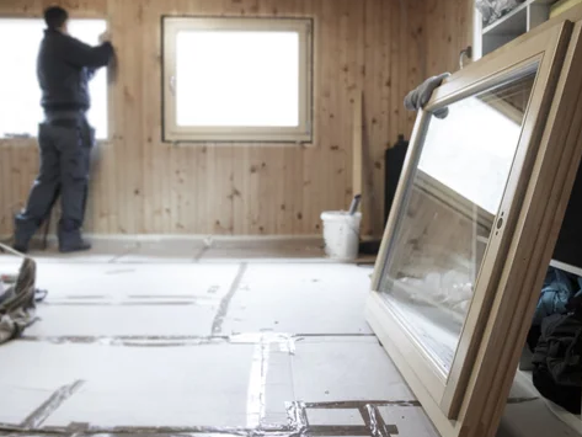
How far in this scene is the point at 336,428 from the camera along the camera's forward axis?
1.47 meters

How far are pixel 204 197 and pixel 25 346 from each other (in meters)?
2.92

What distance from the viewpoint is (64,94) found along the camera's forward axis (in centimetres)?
449

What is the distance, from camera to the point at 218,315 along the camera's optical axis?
2625mm

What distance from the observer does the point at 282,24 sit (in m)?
4.87

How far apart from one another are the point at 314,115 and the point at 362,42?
74 cm

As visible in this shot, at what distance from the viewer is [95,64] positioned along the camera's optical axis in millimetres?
4599

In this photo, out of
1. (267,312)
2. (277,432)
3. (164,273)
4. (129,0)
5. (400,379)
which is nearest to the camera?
(277,432)

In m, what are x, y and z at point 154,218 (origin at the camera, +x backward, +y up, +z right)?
(-5.03, 0.00, -1.18)

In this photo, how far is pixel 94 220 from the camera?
16.4 ft

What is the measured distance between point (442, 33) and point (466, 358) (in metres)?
3.50

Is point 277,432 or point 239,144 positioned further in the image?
point 239,144

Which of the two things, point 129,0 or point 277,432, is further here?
point 129,0

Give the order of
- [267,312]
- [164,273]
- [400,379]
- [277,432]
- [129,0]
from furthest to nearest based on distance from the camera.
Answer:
1. [129,0]
2. [164,273]
3. [267,312]
4. [400,379]
5. [277,432]

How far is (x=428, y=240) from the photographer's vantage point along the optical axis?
7.89 ft

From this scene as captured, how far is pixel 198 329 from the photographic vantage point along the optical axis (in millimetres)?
2412

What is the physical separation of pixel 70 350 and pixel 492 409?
153 centimetres

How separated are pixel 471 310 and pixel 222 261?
2879mm

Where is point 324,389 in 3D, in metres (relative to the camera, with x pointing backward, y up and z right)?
(-1.74, -0.52, 0.10)

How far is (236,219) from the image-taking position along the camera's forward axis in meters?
5.03

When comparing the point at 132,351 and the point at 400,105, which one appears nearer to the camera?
the point at 132,351

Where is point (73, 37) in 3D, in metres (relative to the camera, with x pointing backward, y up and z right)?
(-4.51, 1.40, -1.69)

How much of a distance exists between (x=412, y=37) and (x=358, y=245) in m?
1.92
